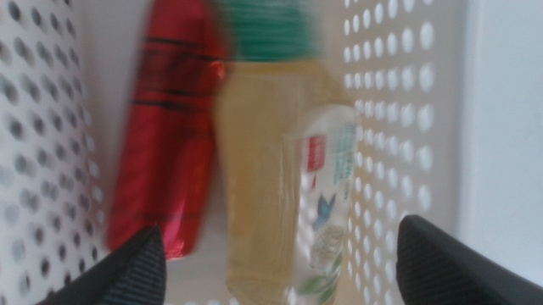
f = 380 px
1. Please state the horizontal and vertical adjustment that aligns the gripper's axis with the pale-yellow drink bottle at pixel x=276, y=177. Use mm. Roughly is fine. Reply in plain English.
Aiming the tool tip at the pale-yellow drink bottle at pixel x=276, y=177 without moving forward requires 2 millimeters to the left and 2 millimeters up.
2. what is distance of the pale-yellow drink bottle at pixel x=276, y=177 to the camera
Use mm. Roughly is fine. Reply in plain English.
The picture puts the pale-yellow drink bottle at pixel x=276, y=177 at a depth of 167 millimeters.
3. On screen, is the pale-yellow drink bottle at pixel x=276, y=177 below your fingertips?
No.
